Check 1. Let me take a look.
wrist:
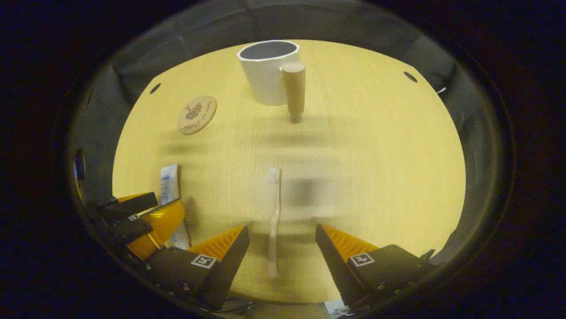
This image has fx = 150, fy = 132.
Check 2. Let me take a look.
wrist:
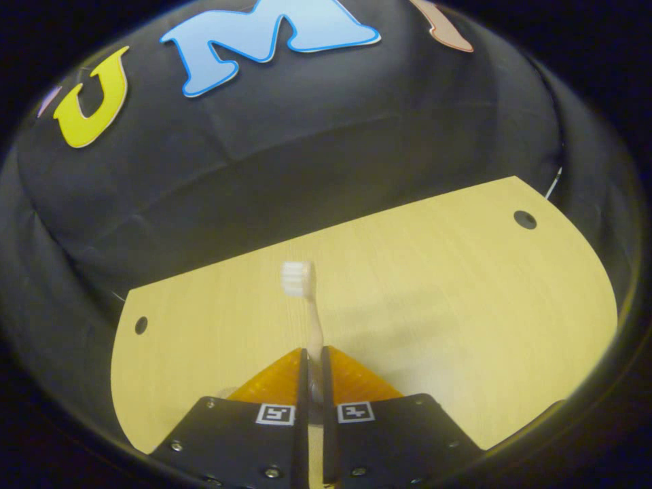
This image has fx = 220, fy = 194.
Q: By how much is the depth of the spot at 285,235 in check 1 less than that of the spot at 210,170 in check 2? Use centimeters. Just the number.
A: 23.3
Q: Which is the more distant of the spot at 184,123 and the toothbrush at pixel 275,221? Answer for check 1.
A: spot at 184,123
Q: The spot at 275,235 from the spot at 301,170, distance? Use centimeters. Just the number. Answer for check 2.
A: 20.3
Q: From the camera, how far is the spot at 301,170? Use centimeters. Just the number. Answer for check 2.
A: 42.8
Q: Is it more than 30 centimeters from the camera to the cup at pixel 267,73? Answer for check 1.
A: No.
